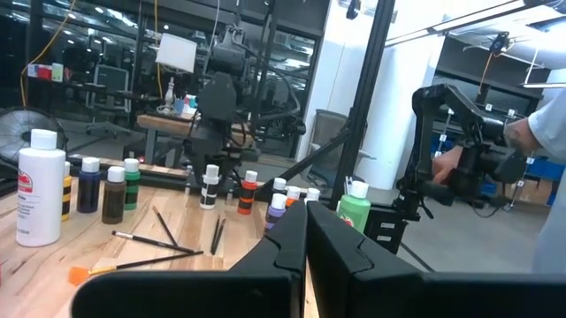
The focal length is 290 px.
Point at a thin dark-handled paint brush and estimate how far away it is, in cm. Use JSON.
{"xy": [215, 246], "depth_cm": 50.5}
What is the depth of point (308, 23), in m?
4.881
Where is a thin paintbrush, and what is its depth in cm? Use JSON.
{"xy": [130, 237], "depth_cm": 47.5}
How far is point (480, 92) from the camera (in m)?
5.073
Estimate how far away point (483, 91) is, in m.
5.076
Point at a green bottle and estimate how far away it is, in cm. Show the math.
Position in the image: (355, 203)
Edge pixels: (340, 201), (369, 209)
Span in pixels = √((369 - 340)² + (209 - 201)²) = 30 px
Real span ≈ 4.9 cm
Distance from the camera = focal length × real span / span in pixels = 290 × 4.9 / 30 = 47.4 cm
